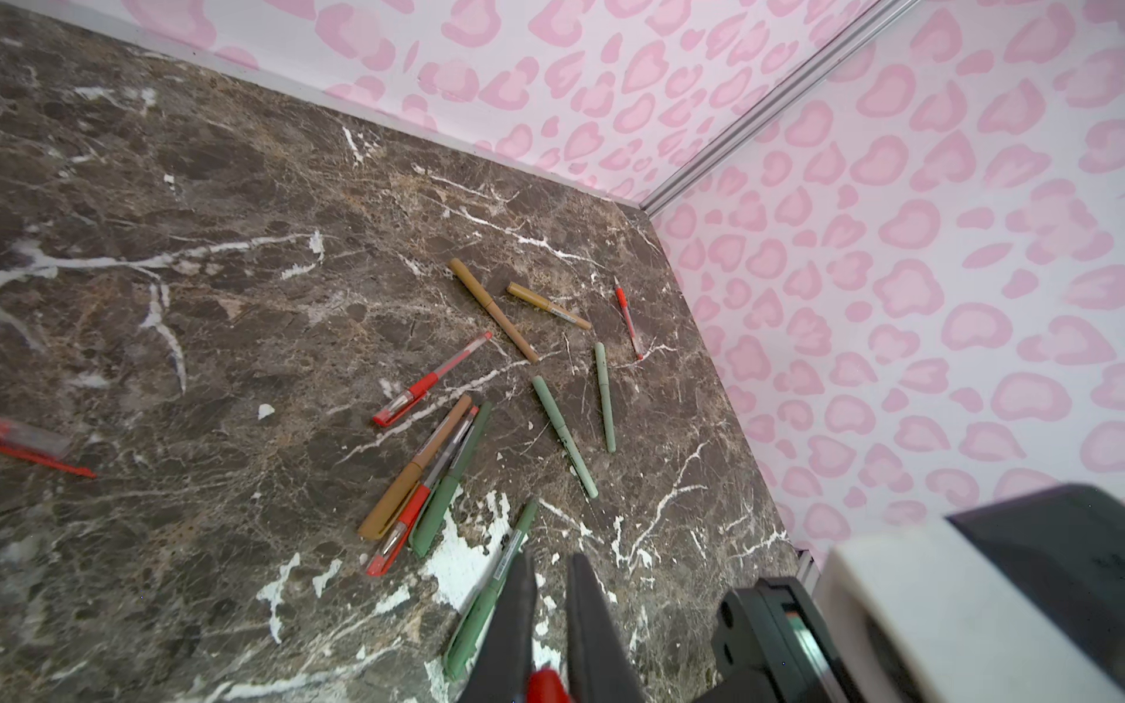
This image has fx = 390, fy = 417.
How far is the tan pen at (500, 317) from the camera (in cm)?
40.8
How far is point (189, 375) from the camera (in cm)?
24.9
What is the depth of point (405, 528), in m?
0.290
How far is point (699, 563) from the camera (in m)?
0.513
